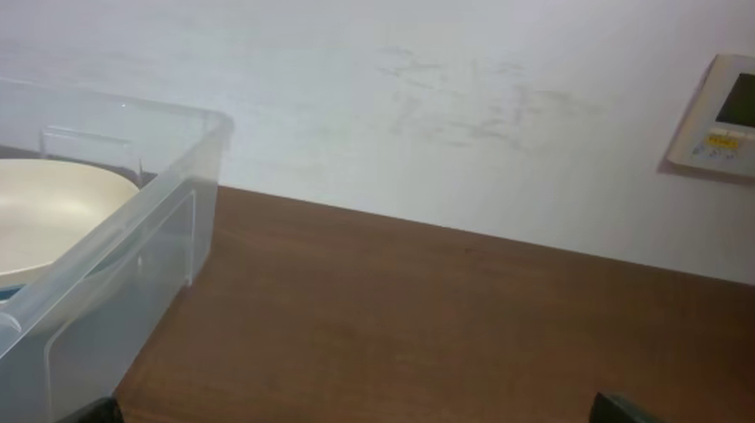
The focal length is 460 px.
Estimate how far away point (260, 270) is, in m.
0.465
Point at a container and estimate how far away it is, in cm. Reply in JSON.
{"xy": [43, 359], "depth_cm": 20.2}
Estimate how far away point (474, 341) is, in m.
0.417
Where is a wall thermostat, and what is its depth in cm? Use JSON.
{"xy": [741, 135], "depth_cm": 54.1}
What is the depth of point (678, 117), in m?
0.545
